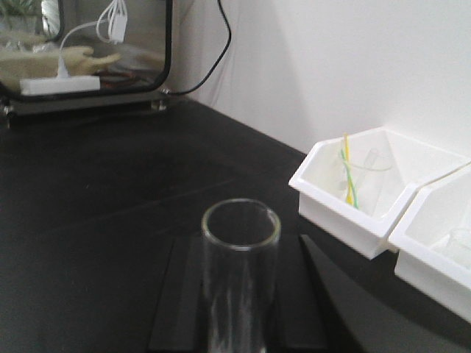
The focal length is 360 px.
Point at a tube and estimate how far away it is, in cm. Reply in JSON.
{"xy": [237, 282], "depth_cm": 9.1}
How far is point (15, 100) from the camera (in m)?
0.755
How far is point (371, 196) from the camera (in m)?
0.590
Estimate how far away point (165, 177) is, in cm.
68.7
